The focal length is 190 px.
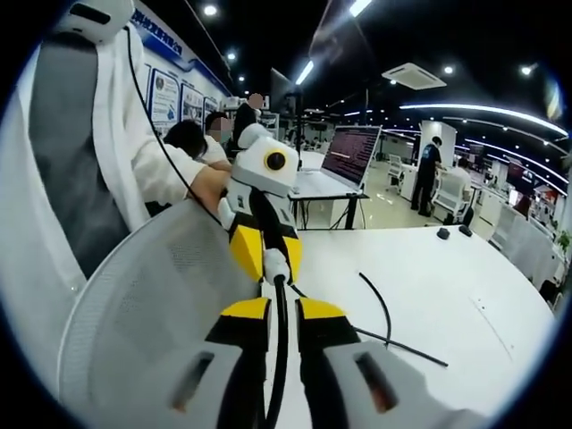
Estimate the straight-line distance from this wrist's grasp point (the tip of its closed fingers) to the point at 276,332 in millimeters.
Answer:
232

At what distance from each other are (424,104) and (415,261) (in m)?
5.07

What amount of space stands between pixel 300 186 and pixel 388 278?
0.42m

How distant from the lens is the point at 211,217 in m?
0.32

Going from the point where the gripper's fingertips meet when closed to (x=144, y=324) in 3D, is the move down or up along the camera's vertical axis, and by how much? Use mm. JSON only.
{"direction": "down", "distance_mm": 52}

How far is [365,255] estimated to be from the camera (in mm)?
534

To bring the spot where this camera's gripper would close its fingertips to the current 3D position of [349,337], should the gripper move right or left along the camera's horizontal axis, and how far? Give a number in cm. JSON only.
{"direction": "right", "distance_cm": 2.2}

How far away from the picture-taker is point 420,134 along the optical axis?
4371 millimetres

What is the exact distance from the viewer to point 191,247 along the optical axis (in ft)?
0.83

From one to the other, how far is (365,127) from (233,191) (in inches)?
24.51

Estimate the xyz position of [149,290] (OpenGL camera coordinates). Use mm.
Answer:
(-152, -83, -158)

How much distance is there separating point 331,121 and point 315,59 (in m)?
4.38

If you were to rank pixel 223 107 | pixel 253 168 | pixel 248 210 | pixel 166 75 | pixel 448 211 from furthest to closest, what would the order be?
1. pixel 223 107
2. pixel 448 211
3. pixel 166 75
4. pixel 253 168
5. pixel 248 210

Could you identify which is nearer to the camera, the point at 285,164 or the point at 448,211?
the point at 285,164

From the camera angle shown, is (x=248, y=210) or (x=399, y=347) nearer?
(x=248, y=210)

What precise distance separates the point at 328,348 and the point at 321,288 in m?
0.38

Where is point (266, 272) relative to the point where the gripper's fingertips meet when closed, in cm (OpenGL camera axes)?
(-1.9, 1.6, -2.1)

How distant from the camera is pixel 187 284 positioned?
0.714 feet

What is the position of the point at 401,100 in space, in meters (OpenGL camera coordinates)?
(3.080, 3.060, -3.626)

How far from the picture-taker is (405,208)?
3.02m

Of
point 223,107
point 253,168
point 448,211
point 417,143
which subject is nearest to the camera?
point 253,168

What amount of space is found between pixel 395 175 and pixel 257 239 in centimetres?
456.0

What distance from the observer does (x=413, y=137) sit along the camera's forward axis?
4428 mm

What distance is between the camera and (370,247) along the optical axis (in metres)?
0.58

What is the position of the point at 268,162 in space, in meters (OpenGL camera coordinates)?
(-0.020, 0.061, -0.209)

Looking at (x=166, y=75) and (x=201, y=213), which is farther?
(x=166, y=75)

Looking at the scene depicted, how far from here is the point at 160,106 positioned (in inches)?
58.71
